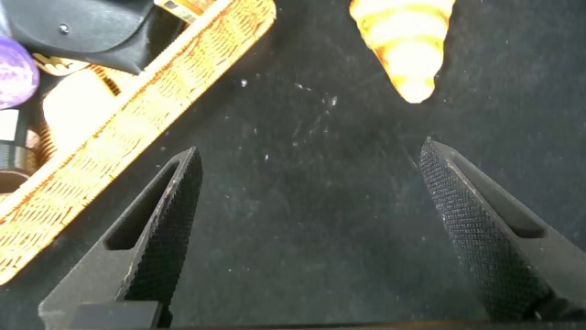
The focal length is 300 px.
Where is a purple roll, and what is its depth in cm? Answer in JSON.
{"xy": [19, 71], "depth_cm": 26.8}
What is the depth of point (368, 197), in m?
0.247
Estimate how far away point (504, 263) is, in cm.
7.5
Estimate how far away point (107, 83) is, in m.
0.306
